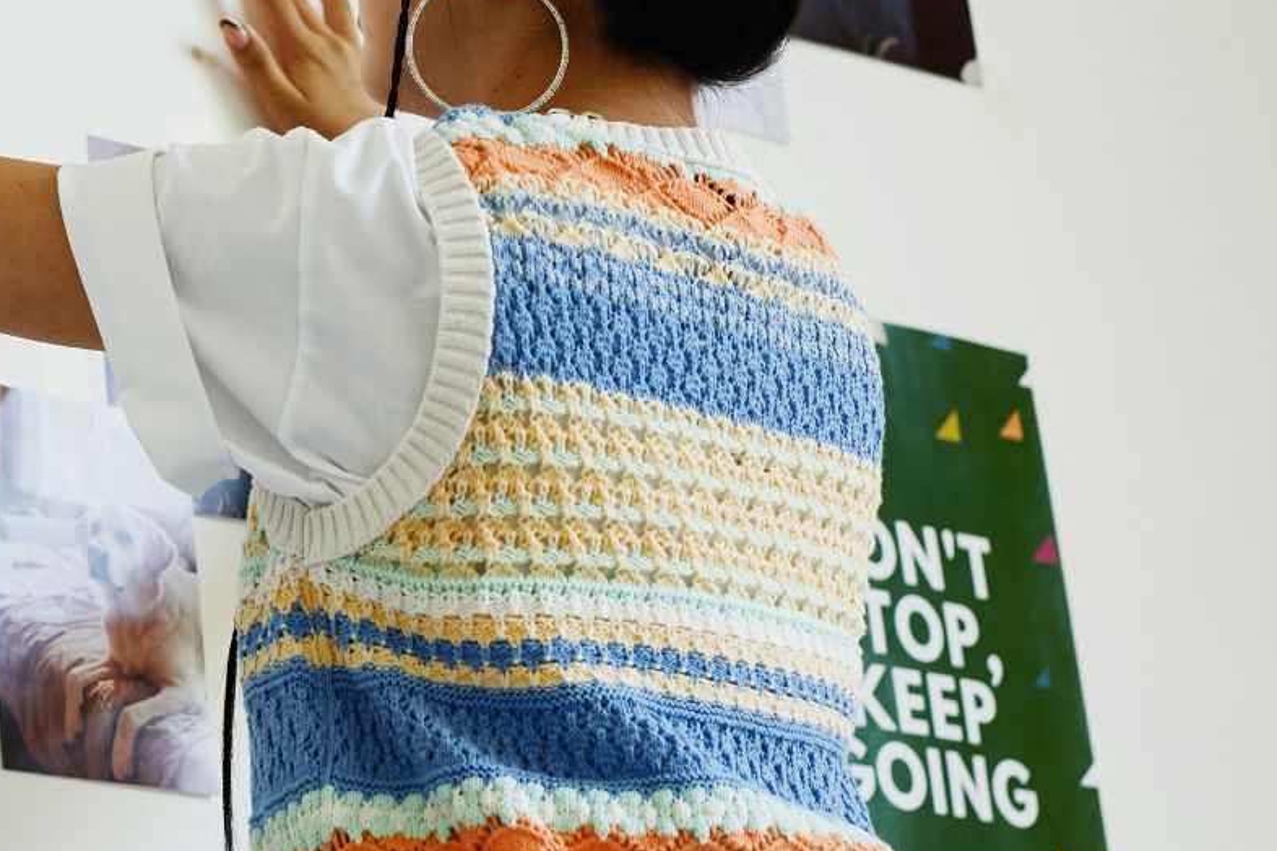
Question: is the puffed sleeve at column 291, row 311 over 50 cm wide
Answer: No.

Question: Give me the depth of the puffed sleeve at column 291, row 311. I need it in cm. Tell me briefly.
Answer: The puffed sleeve at column 291, row 311 has a depth from the camera of 277 cm.

